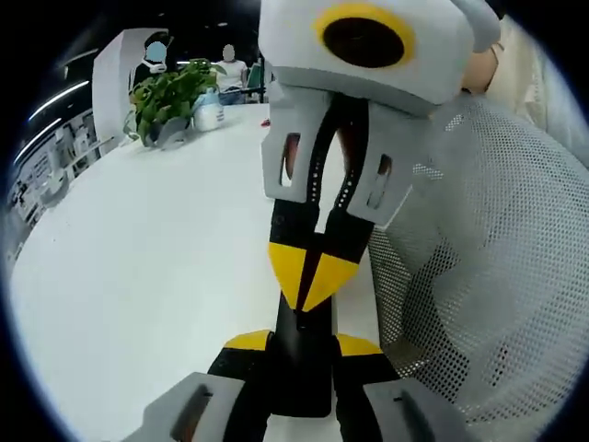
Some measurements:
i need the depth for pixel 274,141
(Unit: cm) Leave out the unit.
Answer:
8.8
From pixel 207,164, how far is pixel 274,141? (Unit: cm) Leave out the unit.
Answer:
31.5
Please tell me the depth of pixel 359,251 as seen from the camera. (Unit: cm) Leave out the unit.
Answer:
10.0
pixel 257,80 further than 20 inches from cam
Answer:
Yep
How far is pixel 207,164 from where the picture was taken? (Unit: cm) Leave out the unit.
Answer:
33.1
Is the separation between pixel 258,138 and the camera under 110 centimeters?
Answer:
Yep
